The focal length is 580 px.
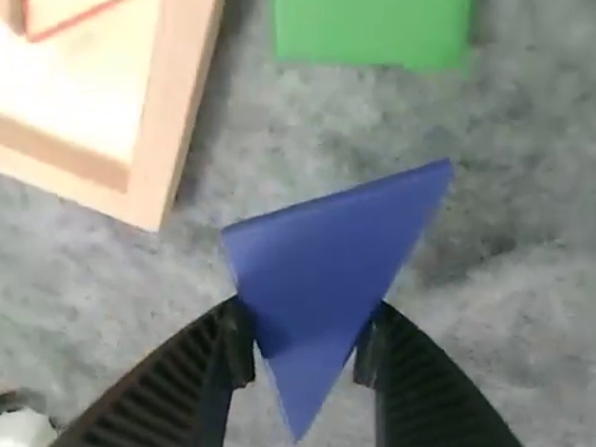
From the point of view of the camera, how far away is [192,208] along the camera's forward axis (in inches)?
5.98

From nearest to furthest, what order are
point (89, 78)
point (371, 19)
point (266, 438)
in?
point (371, 19) → point (89, 78) → point (266, 438)

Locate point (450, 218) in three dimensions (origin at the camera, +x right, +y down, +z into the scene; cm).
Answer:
(3.7, -0.1, 13.9)

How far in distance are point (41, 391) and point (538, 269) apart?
0.621 ft

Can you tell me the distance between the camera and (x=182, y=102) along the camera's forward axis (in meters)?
0.122

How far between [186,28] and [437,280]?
0.088 metres

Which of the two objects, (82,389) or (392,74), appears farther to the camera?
(82,389)

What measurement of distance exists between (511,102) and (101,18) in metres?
0.086

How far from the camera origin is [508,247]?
0.464 ft

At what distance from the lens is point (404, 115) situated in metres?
0.124

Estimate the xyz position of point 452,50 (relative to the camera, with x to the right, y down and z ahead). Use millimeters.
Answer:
(28, -32, 106)

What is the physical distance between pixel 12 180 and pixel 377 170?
0.098 meters

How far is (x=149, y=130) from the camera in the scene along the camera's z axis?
0.418ft

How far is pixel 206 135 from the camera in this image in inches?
5.39

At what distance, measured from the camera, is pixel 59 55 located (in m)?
0.127

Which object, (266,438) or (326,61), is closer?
(326,61)

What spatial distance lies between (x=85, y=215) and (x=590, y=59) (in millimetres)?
128

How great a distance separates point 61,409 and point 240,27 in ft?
0.604

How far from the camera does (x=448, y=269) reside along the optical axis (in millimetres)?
149

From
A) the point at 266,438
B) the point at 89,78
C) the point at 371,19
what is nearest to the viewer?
the point at 371,19

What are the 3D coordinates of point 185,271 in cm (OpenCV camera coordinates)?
(-3.3, 1.4, 16.8)

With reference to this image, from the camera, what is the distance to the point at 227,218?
0.499 ft

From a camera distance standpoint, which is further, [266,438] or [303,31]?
[266,438]
